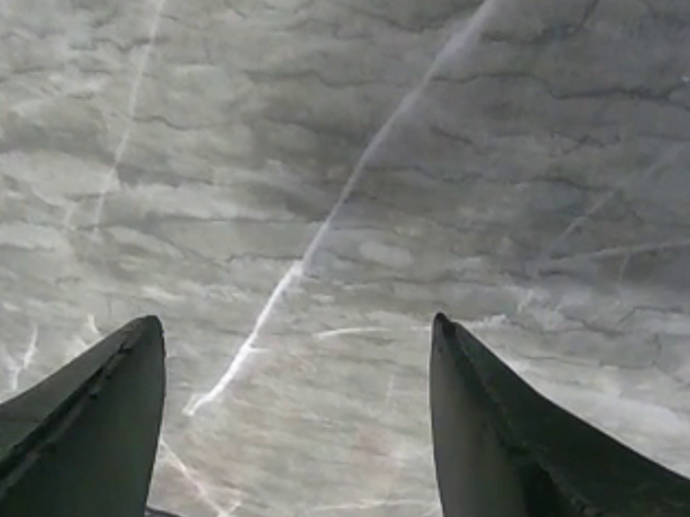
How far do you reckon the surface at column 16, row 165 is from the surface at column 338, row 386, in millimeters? Estimated: 90 millimeters.
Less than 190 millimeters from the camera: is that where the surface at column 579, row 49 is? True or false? true
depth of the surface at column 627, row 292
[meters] Estimated at 0.149 meters.
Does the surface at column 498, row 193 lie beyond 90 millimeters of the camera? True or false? true
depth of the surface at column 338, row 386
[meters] Its depth is about 0.210 meters.
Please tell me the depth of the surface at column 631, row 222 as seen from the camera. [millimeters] 135 millimeters, roughly.
